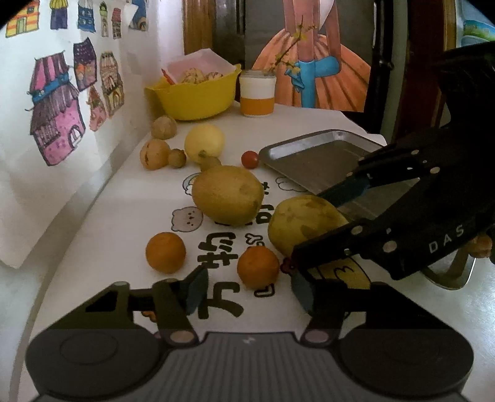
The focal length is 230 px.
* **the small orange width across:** 2.9 centimetres
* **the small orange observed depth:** 14.9 centimetres
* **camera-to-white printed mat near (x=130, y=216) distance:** 22.2 centimetres
